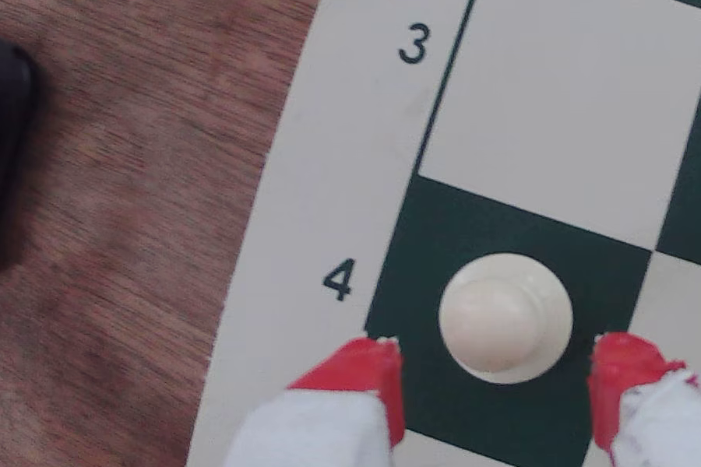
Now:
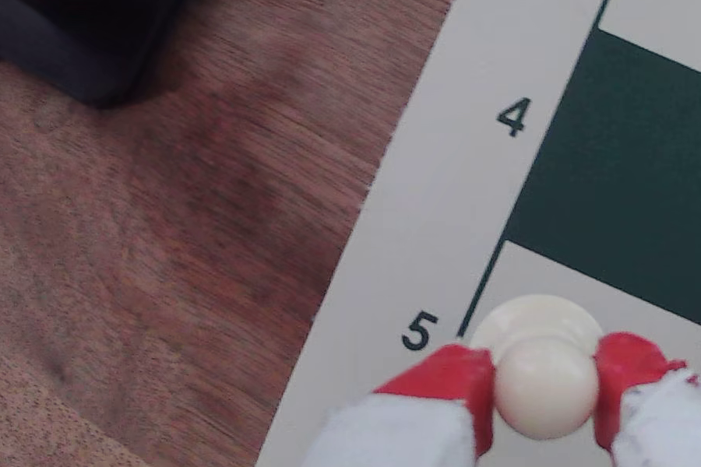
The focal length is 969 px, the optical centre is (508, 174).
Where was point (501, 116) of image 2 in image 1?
[327, 279]
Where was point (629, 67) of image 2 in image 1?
[456, 215]
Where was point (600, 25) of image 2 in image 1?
[420, 171]
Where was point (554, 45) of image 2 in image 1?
[376, 196]
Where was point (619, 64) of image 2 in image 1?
[445, 213]
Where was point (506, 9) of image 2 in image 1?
[323, 160]
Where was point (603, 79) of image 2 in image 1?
[428, 231]
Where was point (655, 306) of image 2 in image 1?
[505, 463]
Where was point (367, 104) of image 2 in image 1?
[197, 272]
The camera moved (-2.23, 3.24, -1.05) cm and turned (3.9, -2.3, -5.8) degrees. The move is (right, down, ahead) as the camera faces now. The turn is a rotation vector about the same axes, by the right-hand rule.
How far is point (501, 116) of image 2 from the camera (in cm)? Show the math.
Same point in image 1: (327, 279)
Lens distortion: small
Corrected for the turn = (327, 279) rotated by (-3.9, 2.3, 5.8) degrees = (352, 328)
Parallax in y = 328 - 116 = 212 px
Pixels from centre = 328 - 174 = 154 px
Depth = (focal length * move down - pixels from centre * move ahead) / parallax = (969 * 3.24 - 154 * (-1.05)) / 212 = (3139.56 - (-161.7)) / 212 = 3301.26 / 212 = 15.6 cm
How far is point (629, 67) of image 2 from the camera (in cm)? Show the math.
Same point in image 1: (456, 215)
Lens distortion: small
Corrected for the turn = (456, 215) rotated by (-3.9, 2.3, 5.8) degrees = (487, 278)
Parallax in y = 278 - 67 = 211 px
Pixels from centre = 278 - 174 = 104 px
Depth = (focal length * move down - pixels from centre * move ahead) / parallax = (969 * 3.24 - 104 * (-1.05)) / 211 = (3139.56 - (-109.2)) / 211 = 3248.76 / 211 = 15.4 cm
